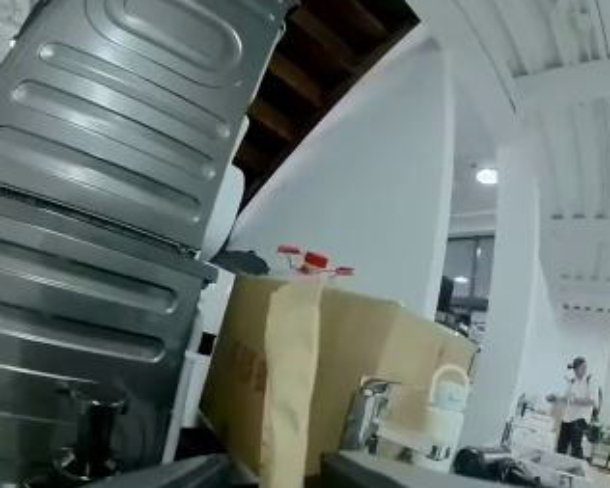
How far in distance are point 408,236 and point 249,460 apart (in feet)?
3.296

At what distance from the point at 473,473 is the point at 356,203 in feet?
4.161

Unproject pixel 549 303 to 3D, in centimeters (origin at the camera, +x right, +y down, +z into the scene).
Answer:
(421.4, 78.8, 422.2)

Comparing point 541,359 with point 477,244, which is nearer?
point 541,359

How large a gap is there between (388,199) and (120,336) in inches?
47.86

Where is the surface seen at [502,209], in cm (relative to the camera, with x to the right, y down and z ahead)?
(127.2, -27.4, 176.3)

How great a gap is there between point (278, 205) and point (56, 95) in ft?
5.659

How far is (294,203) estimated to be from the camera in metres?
1.952

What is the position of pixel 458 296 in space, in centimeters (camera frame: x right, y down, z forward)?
(278.0, 83.6, 494.8)

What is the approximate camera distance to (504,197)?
70.15 inches

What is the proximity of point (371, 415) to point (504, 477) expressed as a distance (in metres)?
0.330

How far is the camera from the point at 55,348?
343mm

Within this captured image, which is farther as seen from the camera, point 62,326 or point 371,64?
point 371,64

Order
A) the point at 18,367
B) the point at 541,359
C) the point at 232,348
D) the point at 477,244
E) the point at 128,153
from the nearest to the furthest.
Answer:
1. the point at 18,367
2. the point at 128,153
3. the point at 232,348
4. the point at 541,359
5. the point at 477,244

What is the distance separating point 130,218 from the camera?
0.456m

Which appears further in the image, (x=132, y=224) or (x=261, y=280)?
(x=261, y=280)

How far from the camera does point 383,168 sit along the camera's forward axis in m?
1.457

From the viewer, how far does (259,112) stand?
173.5cm

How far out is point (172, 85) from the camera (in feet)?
1.738

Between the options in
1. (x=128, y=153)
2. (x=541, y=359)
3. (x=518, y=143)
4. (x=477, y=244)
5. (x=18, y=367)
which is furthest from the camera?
(x=477, y=244)

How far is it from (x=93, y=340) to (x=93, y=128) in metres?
0.361

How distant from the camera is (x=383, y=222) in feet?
4.345

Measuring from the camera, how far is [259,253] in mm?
2053
